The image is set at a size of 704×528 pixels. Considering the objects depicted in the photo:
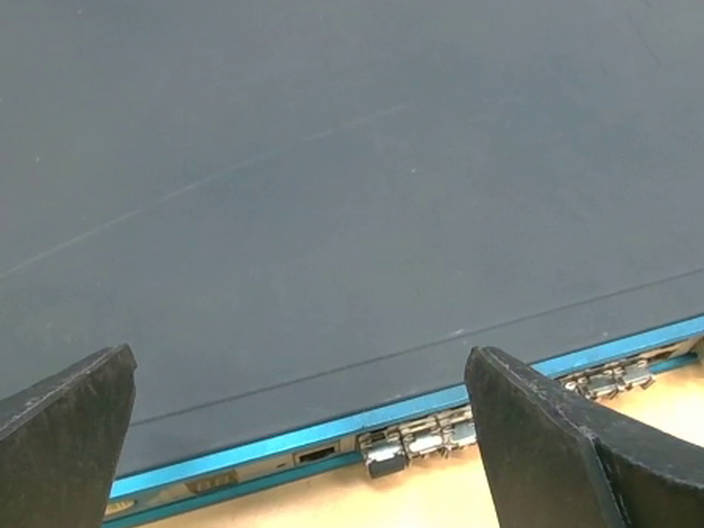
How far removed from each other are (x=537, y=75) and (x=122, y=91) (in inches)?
7.23

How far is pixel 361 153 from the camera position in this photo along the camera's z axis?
248 millimetres

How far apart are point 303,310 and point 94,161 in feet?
0.367

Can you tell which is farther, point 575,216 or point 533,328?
point 575,216

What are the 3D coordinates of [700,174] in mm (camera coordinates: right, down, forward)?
(135, -35, 242)

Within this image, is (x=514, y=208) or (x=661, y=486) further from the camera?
(x=514, y=208)

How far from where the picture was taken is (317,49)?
0.286 m

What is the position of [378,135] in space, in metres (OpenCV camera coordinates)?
(0.011, -0.052, 0.253)

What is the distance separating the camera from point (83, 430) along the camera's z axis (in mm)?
116

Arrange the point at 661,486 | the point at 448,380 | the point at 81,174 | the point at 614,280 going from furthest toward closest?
the point at 81,174 → the point at 614,280 → the point at 448,380 → the point at 661,486

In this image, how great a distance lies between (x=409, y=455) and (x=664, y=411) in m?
0.102

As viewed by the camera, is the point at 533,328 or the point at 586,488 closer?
the point at 586,488

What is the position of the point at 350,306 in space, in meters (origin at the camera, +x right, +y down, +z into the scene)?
(-0.001, 0.015, 0.207)

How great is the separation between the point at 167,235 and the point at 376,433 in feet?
0.341

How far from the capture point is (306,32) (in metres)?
0.294

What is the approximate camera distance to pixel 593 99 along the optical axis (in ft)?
0.874

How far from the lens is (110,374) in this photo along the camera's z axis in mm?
131

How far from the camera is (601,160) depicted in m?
0.246

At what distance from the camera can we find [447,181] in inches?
9.42

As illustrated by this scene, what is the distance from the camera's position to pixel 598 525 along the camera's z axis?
0.081 metres

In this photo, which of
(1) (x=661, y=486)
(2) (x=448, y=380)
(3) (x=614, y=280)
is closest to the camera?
(1) (x=661, y=486)

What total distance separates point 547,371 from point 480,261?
0.147 ft

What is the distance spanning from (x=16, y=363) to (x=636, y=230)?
22.0 cm
